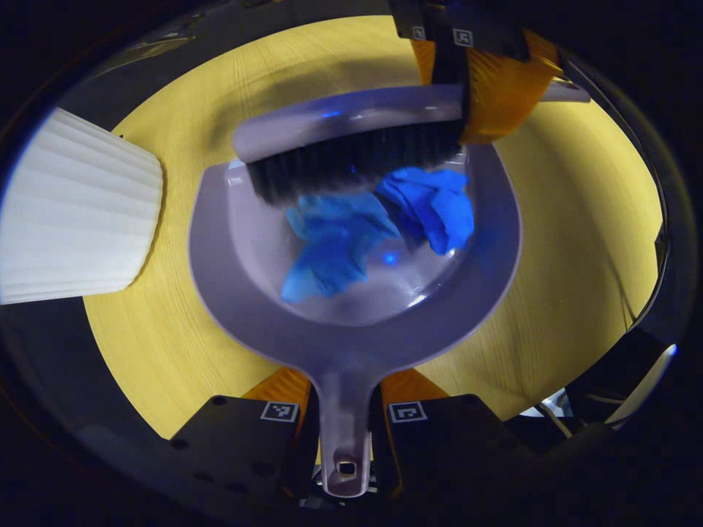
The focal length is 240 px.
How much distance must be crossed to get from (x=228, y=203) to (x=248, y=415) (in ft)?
0.522

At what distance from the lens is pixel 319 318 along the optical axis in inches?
6.11

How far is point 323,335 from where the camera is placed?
14.2 cm

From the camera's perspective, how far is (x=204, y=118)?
7.14 inches

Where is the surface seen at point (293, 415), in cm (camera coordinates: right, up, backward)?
(-2.0, -6.2, -6.6)

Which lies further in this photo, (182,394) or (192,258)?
(182,394)

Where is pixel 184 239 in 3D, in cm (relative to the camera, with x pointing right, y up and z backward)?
(-15.4, 2.6, -17.5)

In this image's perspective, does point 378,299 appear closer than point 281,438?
No

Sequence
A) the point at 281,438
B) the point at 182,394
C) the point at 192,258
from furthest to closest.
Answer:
the point at 182,394 → the point at 192,258 → the point at 281,438

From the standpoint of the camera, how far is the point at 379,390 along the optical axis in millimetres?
91

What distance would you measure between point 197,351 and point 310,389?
14.9 cm

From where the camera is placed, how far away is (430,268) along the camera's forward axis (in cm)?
15.3

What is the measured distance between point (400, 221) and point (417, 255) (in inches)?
1.12

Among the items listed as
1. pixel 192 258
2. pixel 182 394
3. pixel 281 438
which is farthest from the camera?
pixel 182 394

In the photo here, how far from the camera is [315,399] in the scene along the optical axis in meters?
0.089

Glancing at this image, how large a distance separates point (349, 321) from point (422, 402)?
0.088 metres

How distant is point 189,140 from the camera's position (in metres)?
0.182

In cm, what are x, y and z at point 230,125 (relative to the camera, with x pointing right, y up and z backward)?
(-12.2, 16.2, -17.7)

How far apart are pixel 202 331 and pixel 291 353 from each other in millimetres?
110

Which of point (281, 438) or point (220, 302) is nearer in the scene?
point (281, 438)

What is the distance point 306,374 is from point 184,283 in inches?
5.96

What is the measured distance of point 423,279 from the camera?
0.503 feet

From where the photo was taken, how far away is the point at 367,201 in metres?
0.143
